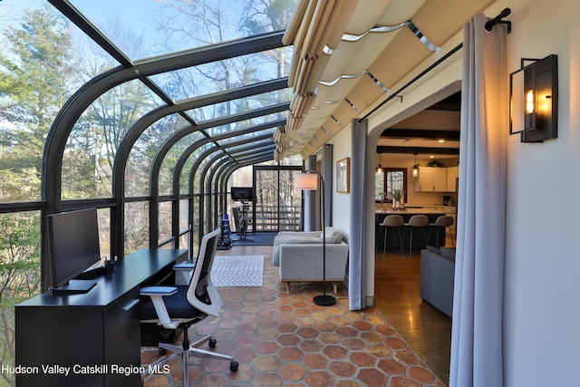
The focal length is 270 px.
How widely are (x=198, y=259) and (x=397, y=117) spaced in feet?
7.68

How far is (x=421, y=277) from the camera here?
369 centimetres

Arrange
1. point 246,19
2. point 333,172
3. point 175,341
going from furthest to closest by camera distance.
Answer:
point 333,172 → point 175,341 → point 246,19

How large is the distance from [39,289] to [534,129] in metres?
3.21

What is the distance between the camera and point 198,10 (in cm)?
195

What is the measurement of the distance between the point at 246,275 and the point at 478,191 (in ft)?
13.2

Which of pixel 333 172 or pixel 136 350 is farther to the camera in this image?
pixel 333 172

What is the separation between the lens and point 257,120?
191 inches

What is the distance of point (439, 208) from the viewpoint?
7.82 meters

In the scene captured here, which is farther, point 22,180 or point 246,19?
point 246,19

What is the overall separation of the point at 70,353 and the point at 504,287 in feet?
8.34

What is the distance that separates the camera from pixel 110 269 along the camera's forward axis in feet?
7.95

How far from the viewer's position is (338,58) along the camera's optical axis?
6.73ft

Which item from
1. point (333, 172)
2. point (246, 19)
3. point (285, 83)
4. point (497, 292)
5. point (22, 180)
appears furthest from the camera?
point (333, 172)

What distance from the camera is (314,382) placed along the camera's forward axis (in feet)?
7.04

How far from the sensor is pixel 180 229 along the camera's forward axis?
515cm

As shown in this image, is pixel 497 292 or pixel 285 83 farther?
pixel 285 83

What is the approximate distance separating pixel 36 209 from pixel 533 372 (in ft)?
10.3

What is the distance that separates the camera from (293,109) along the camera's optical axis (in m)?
2.95

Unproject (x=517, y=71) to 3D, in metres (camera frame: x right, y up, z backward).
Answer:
(1.14, 0.61, -1.37)

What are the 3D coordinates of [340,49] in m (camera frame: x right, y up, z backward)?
(0.35, 1.01, -1.91)

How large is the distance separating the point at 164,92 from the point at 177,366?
8.51ft

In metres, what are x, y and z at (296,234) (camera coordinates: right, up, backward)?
(0.13, -0.78, -5.19)
